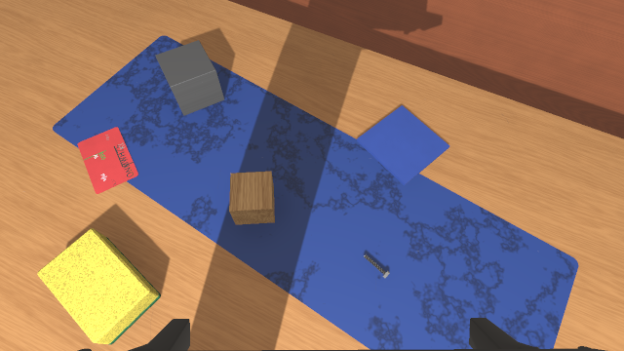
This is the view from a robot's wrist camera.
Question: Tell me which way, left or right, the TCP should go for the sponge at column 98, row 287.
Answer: Left, no doubt.

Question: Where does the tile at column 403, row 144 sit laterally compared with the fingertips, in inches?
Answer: Best guess: 4.9 in right.

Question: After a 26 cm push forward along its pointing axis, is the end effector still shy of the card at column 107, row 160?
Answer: Yes

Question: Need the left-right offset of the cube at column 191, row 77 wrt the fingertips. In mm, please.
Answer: For the cube at column 191, row 77: 150 mm left.

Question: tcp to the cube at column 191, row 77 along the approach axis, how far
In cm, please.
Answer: I'd say 35.6 cm.

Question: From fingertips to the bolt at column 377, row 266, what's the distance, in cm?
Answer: I estimate 30.3 cm.

